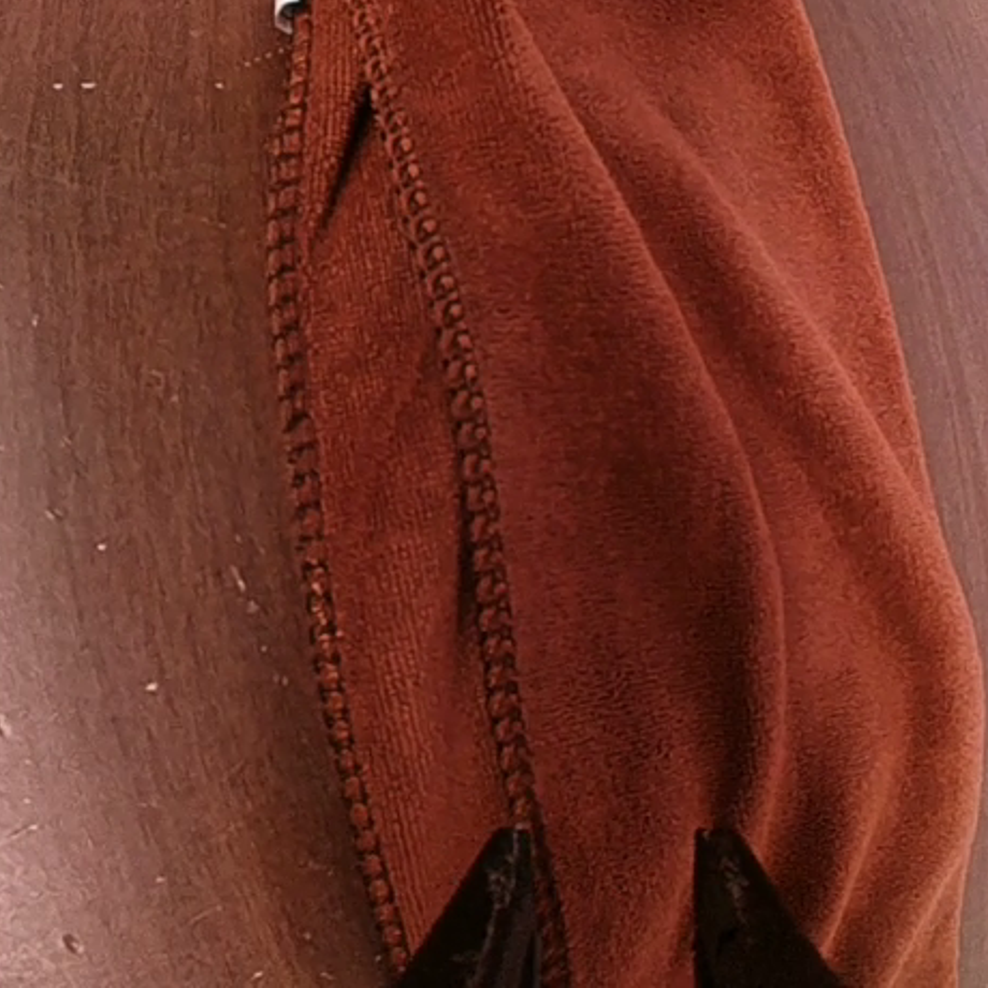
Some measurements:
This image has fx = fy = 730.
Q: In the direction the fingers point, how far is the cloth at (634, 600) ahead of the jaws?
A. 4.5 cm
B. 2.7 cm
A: A
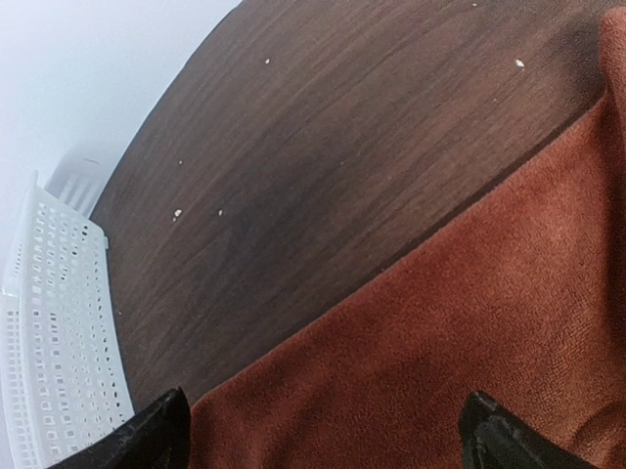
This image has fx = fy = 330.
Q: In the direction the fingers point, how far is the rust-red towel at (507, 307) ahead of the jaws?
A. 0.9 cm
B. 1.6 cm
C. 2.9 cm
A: C
